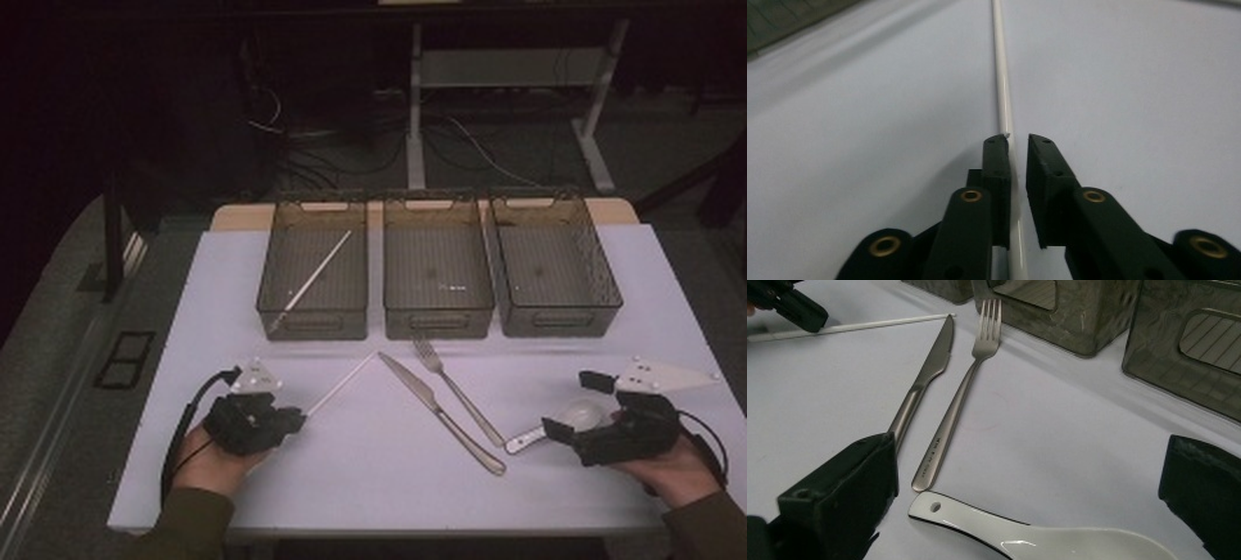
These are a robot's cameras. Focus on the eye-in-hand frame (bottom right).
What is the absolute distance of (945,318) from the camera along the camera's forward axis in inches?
12.20

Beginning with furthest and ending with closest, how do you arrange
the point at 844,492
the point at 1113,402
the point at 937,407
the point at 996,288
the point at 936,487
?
the point at 996,288, the point at 937,407, the point at 1113,402, the point at 936,487, the point at 844,492

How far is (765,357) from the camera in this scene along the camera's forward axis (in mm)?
308

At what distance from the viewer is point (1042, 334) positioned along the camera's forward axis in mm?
248

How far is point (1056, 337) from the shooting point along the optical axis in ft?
0.775

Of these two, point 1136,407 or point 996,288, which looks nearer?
point 1136,407

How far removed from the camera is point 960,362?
248 millimetres

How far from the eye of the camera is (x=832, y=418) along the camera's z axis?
222 mm

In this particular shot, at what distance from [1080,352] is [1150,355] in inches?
2.16

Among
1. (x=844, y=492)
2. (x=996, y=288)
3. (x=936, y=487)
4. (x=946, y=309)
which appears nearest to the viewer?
(x=844, y=492)

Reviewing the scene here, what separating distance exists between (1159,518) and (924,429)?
0.496 feet

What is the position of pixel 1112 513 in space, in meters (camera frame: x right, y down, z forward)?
(0.060, 0.047, 0.140)

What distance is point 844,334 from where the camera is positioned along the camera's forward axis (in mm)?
319

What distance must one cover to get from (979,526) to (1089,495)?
0.201 feet

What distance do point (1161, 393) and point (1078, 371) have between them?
6.1 centimetres

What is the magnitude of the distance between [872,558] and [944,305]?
28.3 centimetres

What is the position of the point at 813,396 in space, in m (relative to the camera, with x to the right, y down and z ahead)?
(-0.158, -0.021, 0.246)

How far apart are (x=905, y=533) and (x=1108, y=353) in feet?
0.656

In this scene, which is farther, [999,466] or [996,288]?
[996,288]

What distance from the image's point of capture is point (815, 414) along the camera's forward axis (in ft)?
0.751

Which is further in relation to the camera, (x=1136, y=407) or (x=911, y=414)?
(x=911, y=414)

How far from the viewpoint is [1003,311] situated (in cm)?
27.2

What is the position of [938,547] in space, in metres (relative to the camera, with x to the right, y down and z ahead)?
(-0.028, 0.065, 0.141)
